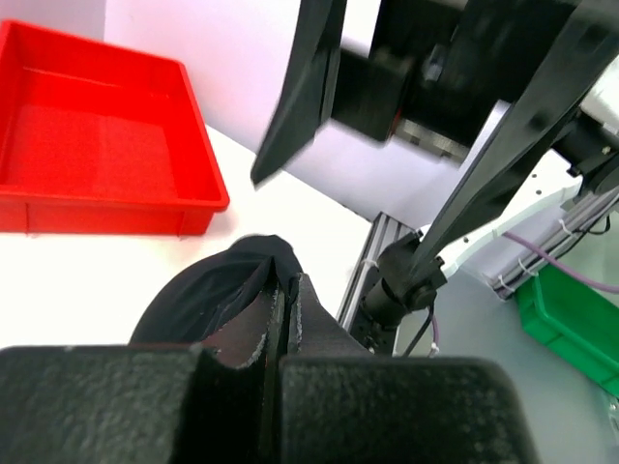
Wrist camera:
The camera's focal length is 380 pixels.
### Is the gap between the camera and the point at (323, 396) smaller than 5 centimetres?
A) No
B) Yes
B)

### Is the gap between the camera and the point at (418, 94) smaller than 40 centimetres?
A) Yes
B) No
A)

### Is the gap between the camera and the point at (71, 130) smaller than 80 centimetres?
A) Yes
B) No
A)

